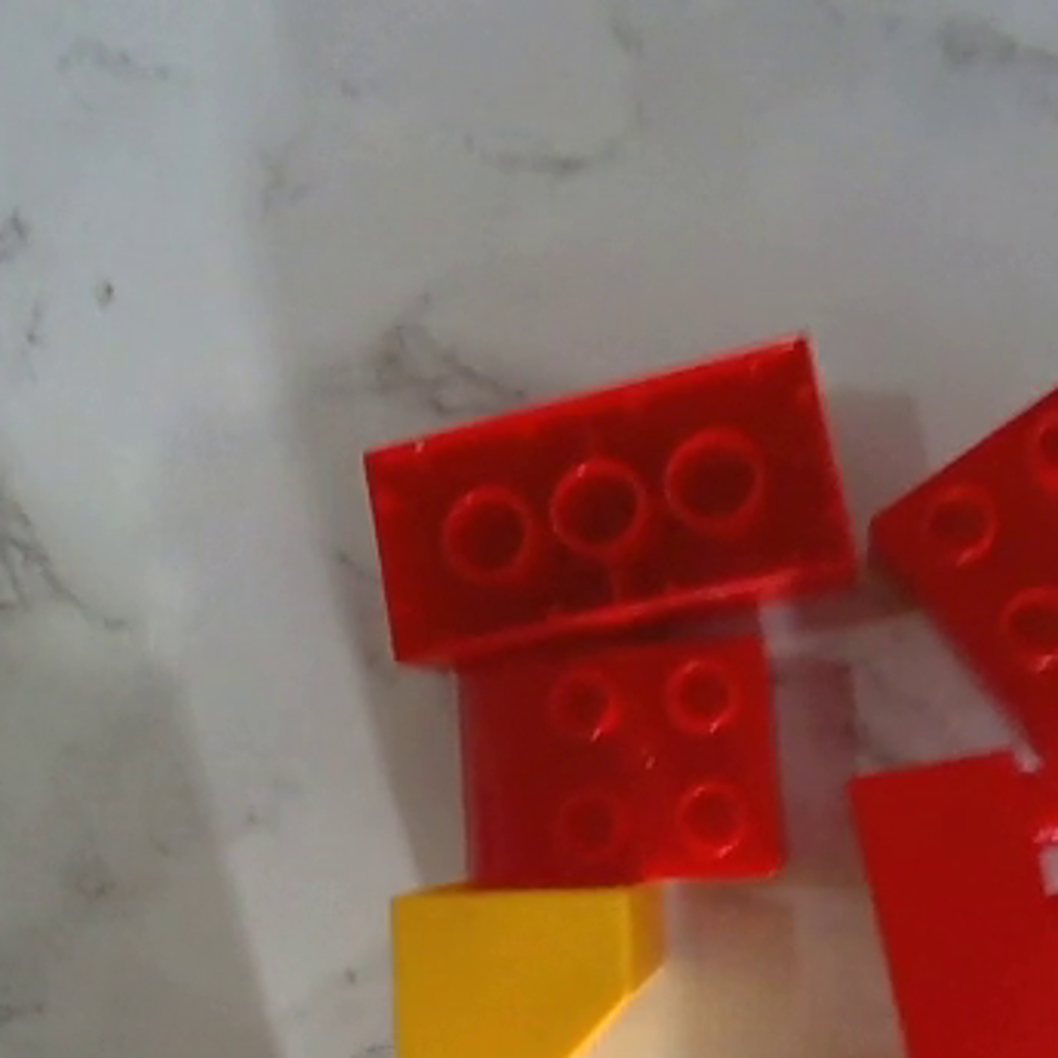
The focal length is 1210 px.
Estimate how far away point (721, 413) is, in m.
0.163
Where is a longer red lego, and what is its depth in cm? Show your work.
Pixel: (665, 493)
Endpoints: (383, 558), (830, 459)
Span in the image = sqrt((830 - 383)^2 + (558 - 459)^2) = 458 px
Real span: about 6.3 cm
Distance = focal length * real span / span in the image = 1210 * 6.3 / 458 = 16.6 cm
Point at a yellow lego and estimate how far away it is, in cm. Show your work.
Pixel: (509, 976)
Endpoints: (395, 1022), (607, 1022)
Span in the image = 607 - 395 = 212 px
Real span: about 2.7 cm
Distance = focal length * real span / span in the image = 1210 * 2.7 / 212 = 15.4 cm
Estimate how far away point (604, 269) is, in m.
0.191
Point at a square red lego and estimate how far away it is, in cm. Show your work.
Pixel: (616, 761)
Endpoints: (467, 776), (774, 754)
Span in the image = sqrt((774 - 467)^2 + (776 - 754)^2) = 308 px
Real span: about 4.4 cm
Distance = focal length * real span / span in the image = 1210 * 4.4 / 308 = 17.3 cm
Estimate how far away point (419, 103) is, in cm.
20.3
